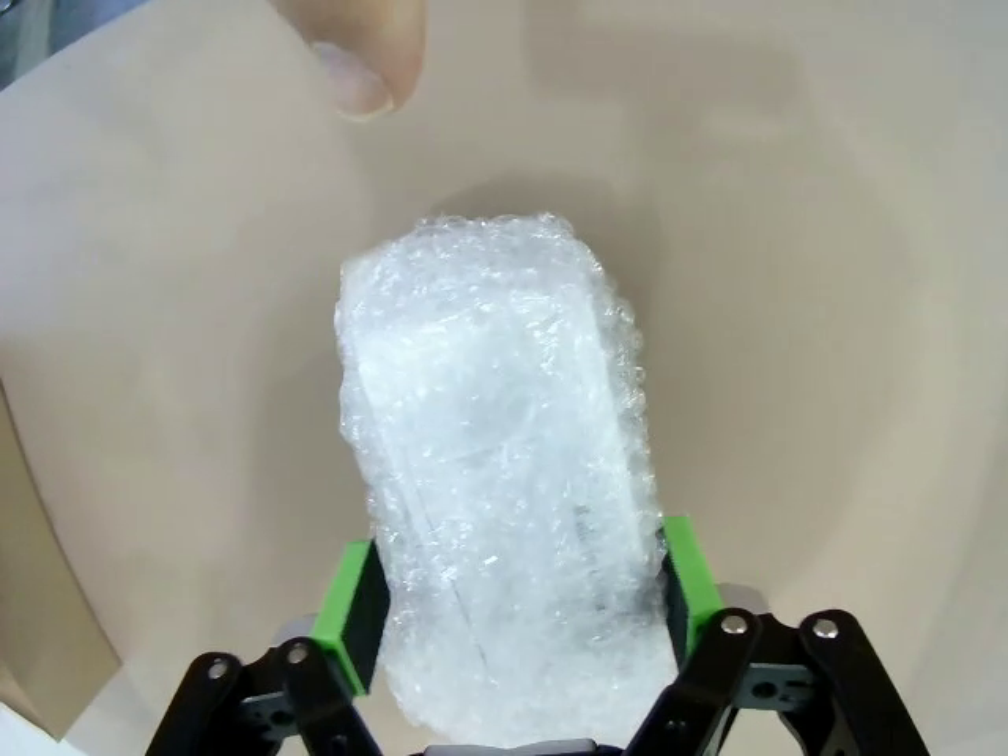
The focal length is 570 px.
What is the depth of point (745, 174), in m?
0.16
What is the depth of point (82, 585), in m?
0.28
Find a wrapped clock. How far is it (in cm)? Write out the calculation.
Position in the image: (496, 459)
Edge pixels: (369, 502), (650, 465)
Span in the image = √((650 - 369)² + (502 - 465)²) = 283 px
True span ≈ 5.9 cm
Distance from the camera = focal length × true span / span in the image = 570 × 5.9 / 283 = 11.9 cm
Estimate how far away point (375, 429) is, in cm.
10.8
